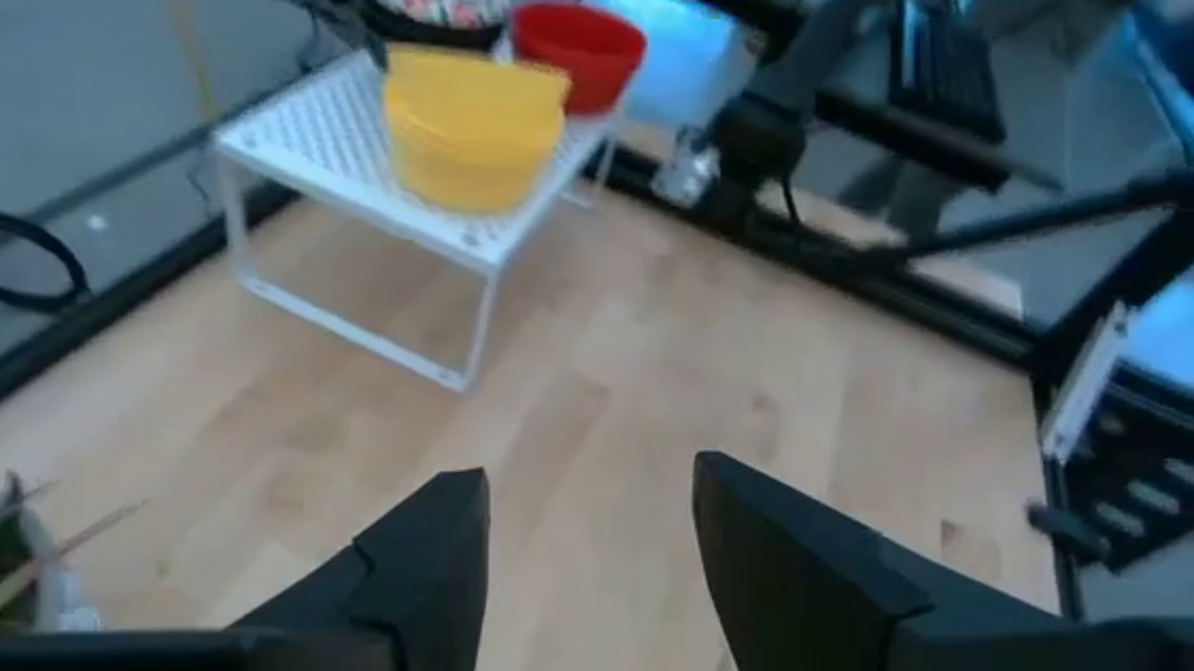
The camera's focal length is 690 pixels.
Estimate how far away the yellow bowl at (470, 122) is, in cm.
42.9
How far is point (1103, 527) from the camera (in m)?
0.764
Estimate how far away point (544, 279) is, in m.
0.657
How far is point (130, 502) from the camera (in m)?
0.425
